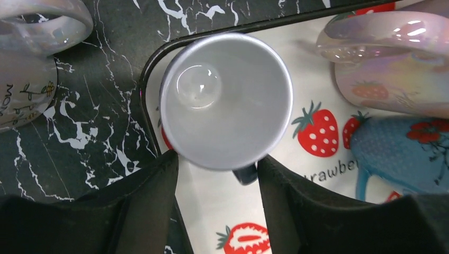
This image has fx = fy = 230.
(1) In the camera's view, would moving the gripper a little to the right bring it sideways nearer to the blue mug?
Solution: yes
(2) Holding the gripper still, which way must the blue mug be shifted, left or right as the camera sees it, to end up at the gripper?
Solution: left
